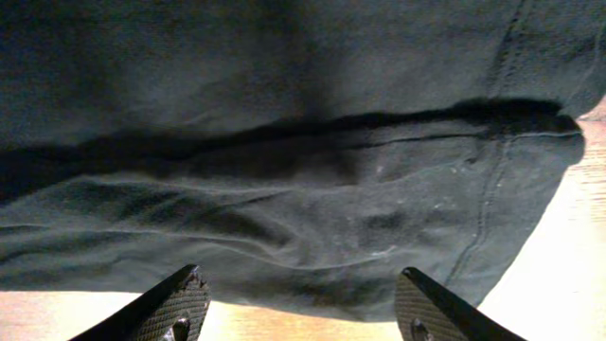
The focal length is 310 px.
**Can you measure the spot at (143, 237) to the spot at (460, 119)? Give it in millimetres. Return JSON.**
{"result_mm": 147}

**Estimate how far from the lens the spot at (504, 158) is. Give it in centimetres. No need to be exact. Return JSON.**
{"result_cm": 11}

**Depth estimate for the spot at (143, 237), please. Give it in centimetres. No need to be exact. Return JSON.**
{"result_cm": 15}

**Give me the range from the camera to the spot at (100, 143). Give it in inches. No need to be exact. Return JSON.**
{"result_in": 5}

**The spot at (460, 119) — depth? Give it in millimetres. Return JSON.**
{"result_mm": 106}

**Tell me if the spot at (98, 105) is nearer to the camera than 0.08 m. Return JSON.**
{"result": false}

